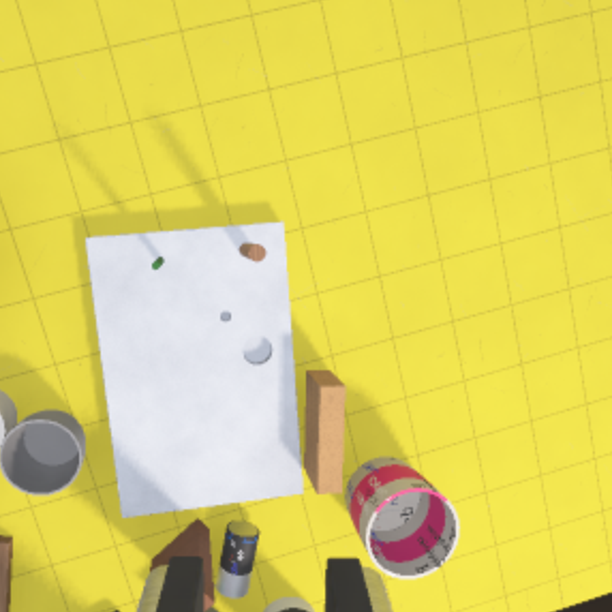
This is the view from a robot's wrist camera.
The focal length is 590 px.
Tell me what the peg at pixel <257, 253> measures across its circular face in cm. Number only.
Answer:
1.1
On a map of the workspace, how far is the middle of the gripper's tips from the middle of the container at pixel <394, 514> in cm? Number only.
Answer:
18.7
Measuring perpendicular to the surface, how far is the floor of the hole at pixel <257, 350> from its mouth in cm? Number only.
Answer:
0.9
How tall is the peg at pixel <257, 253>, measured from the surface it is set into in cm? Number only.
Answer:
6.5
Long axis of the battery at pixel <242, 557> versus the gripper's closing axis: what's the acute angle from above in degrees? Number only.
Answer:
80
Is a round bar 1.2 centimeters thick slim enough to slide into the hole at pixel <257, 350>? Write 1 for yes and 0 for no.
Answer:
1
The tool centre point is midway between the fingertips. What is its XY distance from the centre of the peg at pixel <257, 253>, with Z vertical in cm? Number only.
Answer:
7.5
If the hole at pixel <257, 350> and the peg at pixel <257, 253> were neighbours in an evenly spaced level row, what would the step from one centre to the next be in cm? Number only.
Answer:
7.3
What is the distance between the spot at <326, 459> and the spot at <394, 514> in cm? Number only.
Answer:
10.5
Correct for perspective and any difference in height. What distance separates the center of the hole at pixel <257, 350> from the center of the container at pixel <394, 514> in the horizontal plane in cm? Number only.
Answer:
16.1
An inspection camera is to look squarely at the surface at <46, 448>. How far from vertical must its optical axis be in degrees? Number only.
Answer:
1
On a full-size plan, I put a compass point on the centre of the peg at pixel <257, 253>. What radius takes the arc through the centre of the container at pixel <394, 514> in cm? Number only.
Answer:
22.6
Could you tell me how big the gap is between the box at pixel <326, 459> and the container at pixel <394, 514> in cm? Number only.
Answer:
2.0
